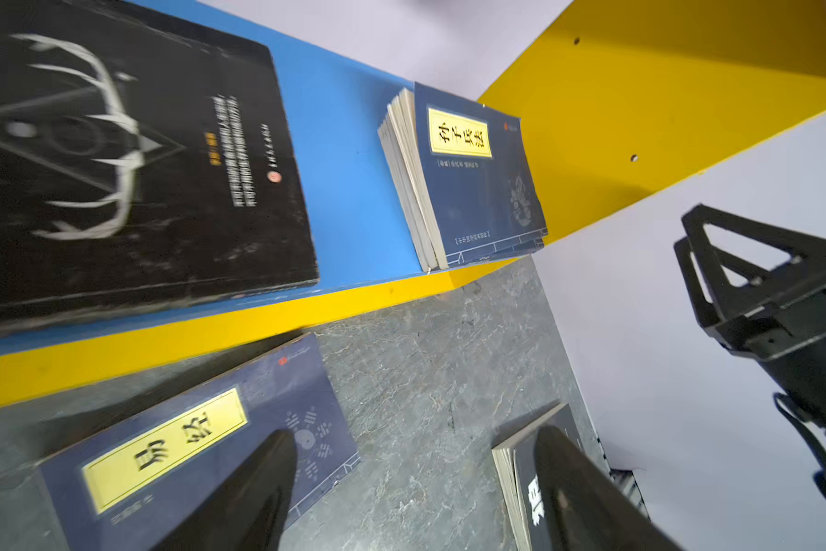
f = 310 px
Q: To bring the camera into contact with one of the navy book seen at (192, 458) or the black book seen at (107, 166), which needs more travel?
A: the navy book
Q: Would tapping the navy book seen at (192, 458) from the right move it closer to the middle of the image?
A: no
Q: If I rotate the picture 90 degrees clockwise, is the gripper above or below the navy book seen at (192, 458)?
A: below
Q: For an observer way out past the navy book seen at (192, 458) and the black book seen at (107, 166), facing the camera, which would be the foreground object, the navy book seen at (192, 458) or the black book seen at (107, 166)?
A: the navy book
